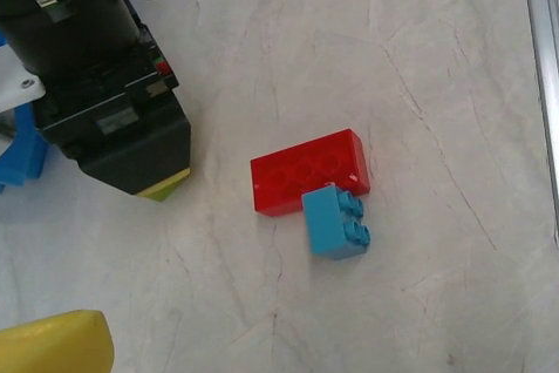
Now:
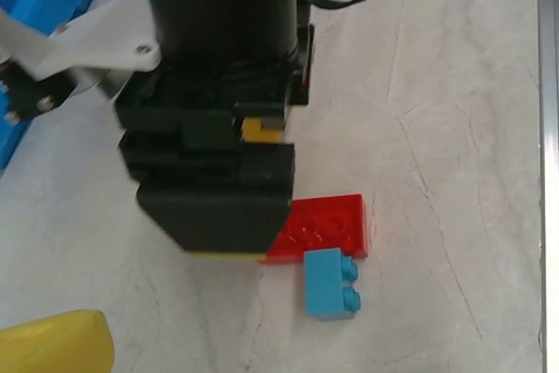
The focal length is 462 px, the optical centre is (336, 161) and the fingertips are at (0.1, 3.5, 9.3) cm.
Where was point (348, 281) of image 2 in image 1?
[352, 217]
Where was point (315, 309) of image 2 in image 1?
[321, 247]
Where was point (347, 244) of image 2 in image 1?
[345, 180]
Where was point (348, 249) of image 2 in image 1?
[346, 184]
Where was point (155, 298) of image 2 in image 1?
[184, 267]
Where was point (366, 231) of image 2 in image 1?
[364, 165]
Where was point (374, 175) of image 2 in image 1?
[366, 108]
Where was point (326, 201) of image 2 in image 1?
[318, 142]
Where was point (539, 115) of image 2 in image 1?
[528, 7]
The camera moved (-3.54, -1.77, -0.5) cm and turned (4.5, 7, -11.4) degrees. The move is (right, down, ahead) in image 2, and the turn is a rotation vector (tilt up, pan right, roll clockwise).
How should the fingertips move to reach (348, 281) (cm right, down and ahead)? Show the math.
Match in image 1: (352, 217)
Lens distortion: small
Corrected for the turn = (352, 217) rotated by (-4.5, -7, 11.4) degrees = (280, 251)
Shift in x = 280 - 348 = -68 px
Pixels from centre = 280 - 336 = -56 px
Depth = (focal length * move right - pixels from centre * move ahead) / shift = (462 * (-3.54) - (-56) * (-0.5)) / (-68) = (-1635.48 - 28) / (-68) = -1663.48 / (-68) = 24.5 cm
Right of the camera = (x - centre x) * depth / focal length = (348 - 336) * 24.5 / 462 = 0.6 cm
Down from the camera = (y - centre y) * depth / focal length = (281 - 161) * 24.5 / 462 = 6.4 cm
Offset = (right, down, depth) - fingertips = (0.6, 6.4, 24.5) - (0.1, 3.5, 9.3) = (0.5, 2.9, 15.2) cm
Between the fingers? no
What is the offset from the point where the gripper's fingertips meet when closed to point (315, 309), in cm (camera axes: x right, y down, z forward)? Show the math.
Match in image 1: (321, 247)
Lens distortion: small
Corrected for the turn = (321, 247) rotated by (-4.5, -7, 11.4) degrees = (243, 276)
Shift in x = 243 - 315 = -72 px
Pixels from centre = 243 - 336 = -93 px
Depth = (focal length * move right - pixels from centre * move ahead) / shift = (462 * (-3.54) - (-93) * (-0.5)) / (-72) = (-1635.48 - 46.5) / (-72) = -1681.98 / (-72) = 23.4 cm
Right of the camera = (x - centre x) * depth / focal length = (315 - 336) * 23.4 / 462 = -1.1 cm
Down from the camera = (y - centre y) * depth / focal length = (309 - 161) * 23.4 / 462 = 7.5 cm
Offset = (right, down, depth) - fingertips = (-1.1, 7.5, 23.4) - (0.1, 3.5, 9.3) = (-1.2, 4.0, 14.1) cm
Between the fingers? no
